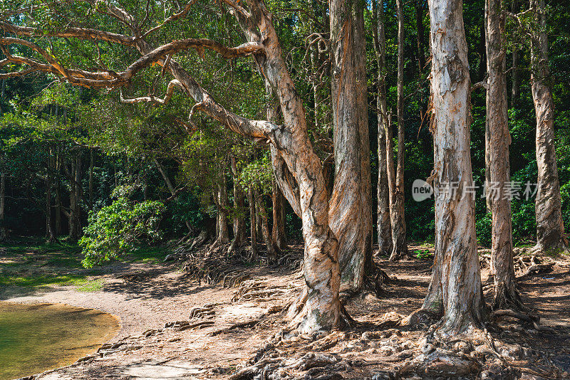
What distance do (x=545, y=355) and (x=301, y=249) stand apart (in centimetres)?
1001

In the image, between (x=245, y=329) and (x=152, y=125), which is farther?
(x=152, y=125)

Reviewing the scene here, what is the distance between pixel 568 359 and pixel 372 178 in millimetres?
14190

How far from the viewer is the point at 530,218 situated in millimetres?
13516

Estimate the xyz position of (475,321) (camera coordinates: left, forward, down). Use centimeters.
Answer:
(-235, 524, 162)

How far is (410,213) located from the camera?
56.9 ft

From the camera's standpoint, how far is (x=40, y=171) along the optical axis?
831 inches

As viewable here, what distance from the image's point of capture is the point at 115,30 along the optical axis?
40.8 ft

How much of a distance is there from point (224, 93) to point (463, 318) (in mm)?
8017

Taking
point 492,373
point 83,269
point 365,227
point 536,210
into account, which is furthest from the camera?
point 83,269

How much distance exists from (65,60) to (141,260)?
1100 centimetres

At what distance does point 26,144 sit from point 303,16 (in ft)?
49.3

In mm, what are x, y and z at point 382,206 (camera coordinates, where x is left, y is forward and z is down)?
(-3155, 13758, 520)

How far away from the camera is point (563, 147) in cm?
1284

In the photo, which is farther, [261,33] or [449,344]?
[261,33]

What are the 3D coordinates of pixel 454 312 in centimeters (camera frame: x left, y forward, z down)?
(-210, 526, 152)

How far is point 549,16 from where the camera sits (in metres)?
9.78

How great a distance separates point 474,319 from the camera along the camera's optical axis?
17.2 ft

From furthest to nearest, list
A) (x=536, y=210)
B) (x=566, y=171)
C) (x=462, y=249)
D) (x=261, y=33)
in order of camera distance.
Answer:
1. (x=566, y=171)
2. (x=536, y=210)
3. (x=261, y=33)
4. (x=462, y=249)

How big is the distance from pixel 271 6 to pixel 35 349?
970cm

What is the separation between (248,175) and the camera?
11.1 m

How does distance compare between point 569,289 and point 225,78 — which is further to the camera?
point 225,78

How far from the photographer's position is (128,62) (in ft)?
40.4
